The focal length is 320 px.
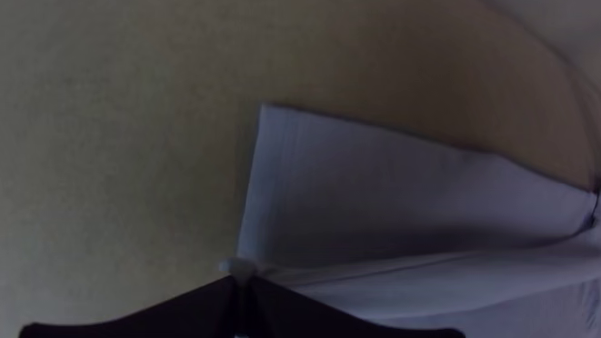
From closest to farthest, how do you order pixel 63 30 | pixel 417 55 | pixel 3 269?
pixel 3 269, pixel 63 30, pixel 417 55

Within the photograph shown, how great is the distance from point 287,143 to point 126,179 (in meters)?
0.084

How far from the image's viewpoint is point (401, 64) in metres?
0.214

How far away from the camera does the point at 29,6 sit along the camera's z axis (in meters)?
0.153

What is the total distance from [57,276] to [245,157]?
0.382 ft

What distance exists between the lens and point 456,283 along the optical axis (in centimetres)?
16.1

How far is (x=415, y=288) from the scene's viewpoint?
6.04 inches

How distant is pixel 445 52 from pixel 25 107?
0.315 metres

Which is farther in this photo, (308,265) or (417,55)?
(417,55)

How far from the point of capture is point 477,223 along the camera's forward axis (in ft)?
0.587

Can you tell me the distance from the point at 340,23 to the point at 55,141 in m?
0.202

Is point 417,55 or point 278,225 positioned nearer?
point 278,225

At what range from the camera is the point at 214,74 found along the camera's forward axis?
16.9cm

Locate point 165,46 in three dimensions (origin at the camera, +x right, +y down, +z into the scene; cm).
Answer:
(-7.8, -7.6, 16.8)

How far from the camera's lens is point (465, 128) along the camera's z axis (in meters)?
0.214

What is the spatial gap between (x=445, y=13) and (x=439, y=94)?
0.402 feet

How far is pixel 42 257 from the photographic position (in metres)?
0.114

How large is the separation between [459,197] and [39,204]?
0.789 ft

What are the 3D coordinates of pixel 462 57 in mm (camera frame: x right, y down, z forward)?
(150, -102, 246)

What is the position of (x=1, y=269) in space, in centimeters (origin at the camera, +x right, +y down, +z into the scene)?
(-15.8, 5.1, 10.4)

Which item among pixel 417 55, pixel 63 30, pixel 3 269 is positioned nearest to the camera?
pixel 3 269

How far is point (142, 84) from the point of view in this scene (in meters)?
0.156

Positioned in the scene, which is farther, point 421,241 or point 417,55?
point 417,55
